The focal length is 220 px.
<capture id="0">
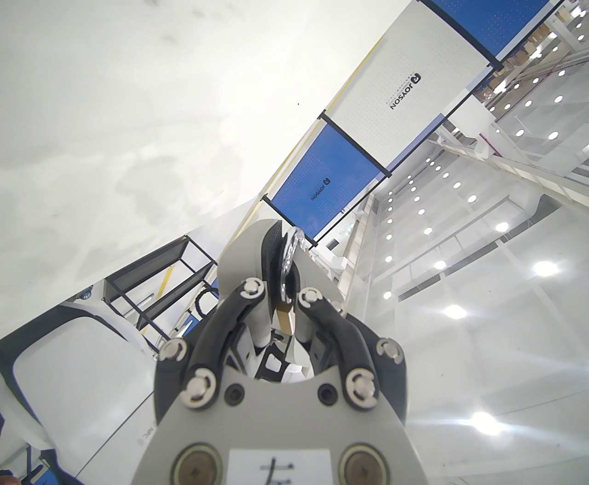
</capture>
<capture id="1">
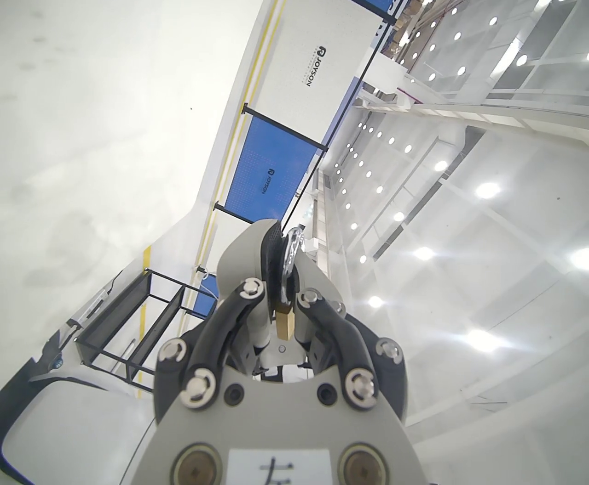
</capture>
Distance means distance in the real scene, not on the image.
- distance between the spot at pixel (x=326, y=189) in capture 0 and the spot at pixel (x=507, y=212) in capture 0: 9.29 m
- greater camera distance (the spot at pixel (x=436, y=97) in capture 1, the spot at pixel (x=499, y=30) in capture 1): the spot at pixel (x=436, y=97) in capture 1
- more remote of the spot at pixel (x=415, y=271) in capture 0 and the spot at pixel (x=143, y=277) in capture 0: the spot at pixel (x=415, y=271) in capture 0
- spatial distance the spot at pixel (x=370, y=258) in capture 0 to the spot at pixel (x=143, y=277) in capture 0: 10.68 m
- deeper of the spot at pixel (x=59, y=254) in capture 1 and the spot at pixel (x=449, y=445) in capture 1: the spot at pixel (x=449, y=445) in capture 1
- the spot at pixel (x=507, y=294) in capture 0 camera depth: 6.78 m
